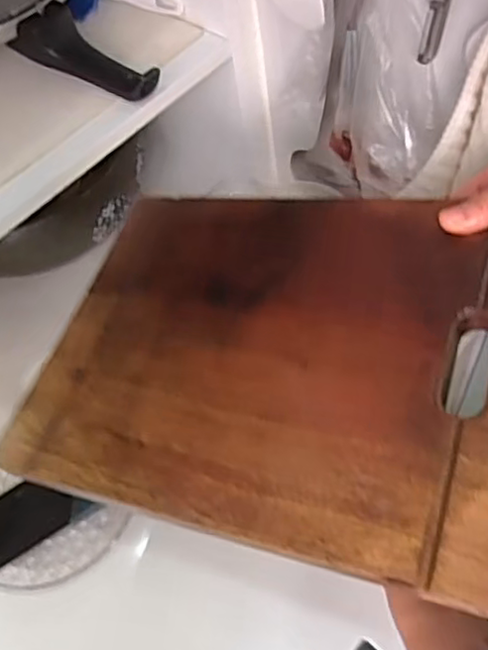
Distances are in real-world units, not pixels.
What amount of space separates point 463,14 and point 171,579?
0.555 m

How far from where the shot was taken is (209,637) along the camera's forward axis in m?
0.608

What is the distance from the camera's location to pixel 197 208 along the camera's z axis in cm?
55.3

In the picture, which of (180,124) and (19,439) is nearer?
(19,439)

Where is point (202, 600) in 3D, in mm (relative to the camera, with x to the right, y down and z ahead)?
(-37, 254, 623)

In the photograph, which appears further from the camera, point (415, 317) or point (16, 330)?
point (16, 330)

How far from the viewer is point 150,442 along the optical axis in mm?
442

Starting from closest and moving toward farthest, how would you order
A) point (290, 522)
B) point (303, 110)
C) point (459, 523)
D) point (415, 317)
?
1. point (459, 523)
2. point (290, 522)
3. point (415, 317)
4. point (303, 110)

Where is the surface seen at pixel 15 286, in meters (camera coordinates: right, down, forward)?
(-0.289, -0.050, 0.839)

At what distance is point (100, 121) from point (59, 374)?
0.776ft

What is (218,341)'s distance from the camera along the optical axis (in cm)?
47.1

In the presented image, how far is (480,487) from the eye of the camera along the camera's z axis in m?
0.341

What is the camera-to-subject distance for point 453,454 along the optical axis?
35.4cm

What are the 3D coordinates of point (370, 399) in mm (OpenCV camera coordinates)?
(77, 45, 398)

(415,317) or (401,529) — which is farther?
(415,317)

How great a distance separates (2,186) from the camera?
56.0 centimetres

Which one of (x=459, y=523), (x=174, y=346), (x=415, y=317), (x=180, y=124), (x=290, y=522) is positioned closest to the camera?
(x=459, y=523)

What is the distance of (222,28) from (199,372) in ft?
1.207

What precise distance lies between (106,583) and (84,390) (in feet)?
0.784

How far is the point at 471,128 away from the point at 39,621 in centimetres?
57.7

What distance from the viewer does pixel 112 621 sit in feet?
2.025

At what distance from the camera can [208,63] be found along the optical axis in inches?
25.24

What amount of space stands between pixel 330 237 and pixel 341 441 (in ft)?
0.510
